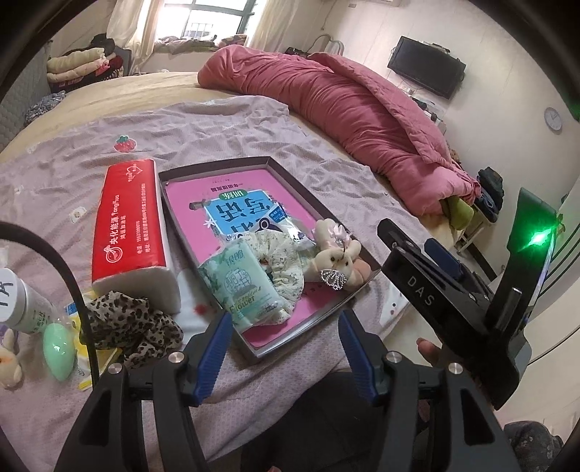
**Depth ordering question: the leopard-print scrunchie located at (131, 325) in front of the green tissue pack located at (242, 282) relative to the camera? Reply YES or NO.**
YES.

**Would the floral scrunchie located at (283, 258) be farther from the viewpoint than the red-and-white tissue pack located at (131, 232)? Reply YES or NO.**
YES.

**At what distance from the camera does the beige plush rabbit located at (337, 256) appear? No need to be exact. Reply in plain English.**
I'd estimate 10 inches.

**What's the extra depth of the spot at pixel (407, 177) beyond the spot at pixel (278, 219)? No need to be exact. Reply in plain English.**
About 9 inches further away.

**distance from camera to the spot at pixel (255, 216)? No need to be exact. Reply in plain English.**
The camera is 13 inches from the spot at pixel (255, 216).

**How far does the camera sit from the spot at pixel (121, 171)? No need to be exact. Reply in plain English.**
I'd say 8 inches.

